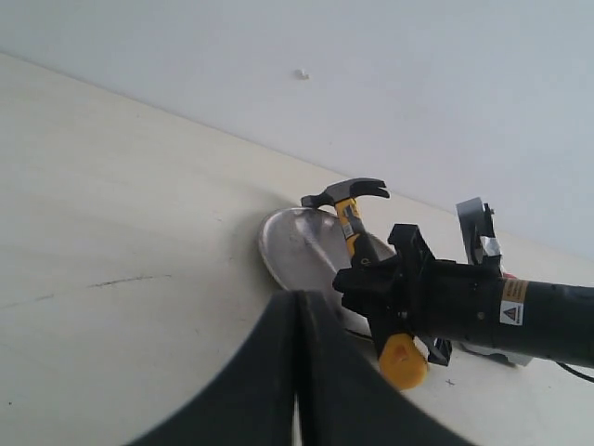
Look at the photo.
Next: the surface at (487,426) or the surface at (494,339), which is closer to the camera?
The closer one is the surface at (494,339).
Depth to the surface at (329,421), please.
I'd say 2.5 inches.
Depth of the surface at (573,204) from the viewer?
The camera is 32.7 inches from the surface at (573,204).
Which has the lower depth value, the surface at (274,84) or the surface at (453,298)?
Should be the surface at (453,298).
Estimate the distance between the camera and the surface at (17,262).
Looks like 13.2 inches.
